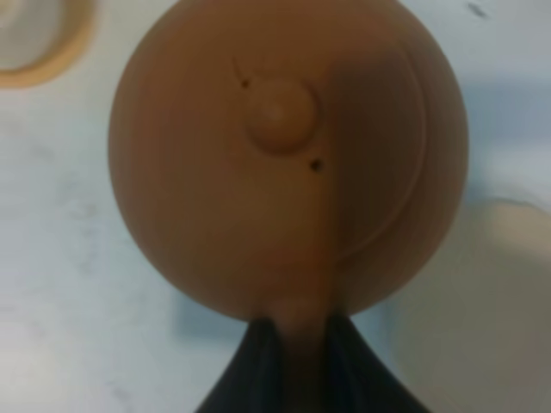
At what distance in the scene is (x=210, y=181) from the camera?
0.456 feet

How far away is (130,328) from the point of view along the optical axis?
8.66 inches

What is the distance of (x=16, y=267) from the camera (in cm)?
21.3

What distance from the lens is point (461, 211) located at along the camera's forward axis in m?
0.244

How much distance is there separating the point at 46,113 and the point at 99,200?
42 mm

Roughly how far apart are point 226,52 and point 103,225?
0.109 m

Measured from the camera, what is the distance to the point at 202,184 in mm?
139

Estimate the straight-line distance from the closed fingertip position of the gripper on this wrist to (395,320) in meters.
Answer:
0.125

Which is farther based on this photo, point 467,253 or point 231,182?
point 467,253

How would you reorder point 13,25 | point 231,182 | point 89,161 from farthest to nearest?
1. point 89,161
2. point 13,25
3. point 231,182

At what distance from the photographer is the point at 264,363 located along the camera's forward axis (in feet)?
0.309

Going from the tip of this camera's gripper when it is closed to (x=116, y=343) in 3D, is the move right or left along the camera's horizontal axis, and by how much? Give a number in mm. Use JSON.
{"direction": "left", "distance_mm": 69}

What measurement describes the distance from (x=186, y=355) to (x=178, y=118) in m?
0.120

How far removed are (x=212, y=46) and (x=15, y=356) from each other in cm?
15.2

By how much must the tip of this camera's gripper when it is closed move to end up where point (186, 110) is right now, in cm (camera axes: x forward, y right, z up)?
(2.1, -2.7, 5.6)

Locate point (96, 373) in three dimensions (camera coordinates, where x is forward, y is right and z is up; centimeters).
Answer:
(21.7, -7.4, -6.8)

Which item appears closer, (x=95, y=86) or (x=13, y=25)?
(x=13, y=25)

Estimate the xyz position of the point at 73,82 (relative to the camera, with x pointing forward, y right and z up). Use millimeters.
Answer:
(221, -85, 52)

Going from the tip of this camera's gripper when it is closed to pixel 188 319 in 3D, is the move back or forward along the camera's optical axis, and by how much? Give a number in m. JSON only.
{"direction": "forward", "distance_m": 0.104}

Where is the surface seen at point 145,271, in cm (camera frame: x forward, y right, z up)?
(22.2, -5.5, -2.7)

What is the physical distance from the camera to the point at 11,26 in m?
0.187

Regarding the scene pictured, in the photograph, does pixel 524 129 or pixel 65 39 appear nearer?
pixel 65 39

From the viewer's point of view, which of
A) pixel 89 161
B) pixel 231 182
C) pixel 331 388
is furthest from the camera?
pixel 89 161

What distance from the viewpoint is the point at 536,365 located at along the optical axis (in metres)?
0.242

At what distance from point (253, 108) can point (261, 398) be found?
8.2 cm

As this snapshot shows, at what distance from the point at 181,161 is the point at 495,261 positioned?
164mm

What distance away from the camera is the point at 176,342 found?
0.730ft
